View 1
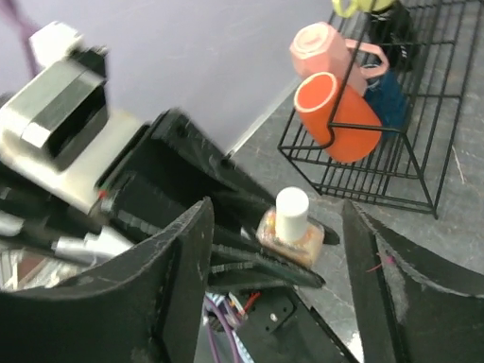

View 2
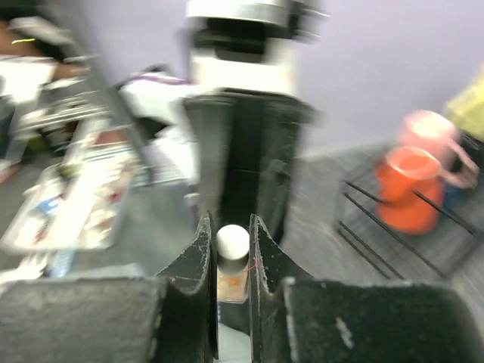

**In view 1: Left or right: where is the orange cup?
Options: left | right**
right

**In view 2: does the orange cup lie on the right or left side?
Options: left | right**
right

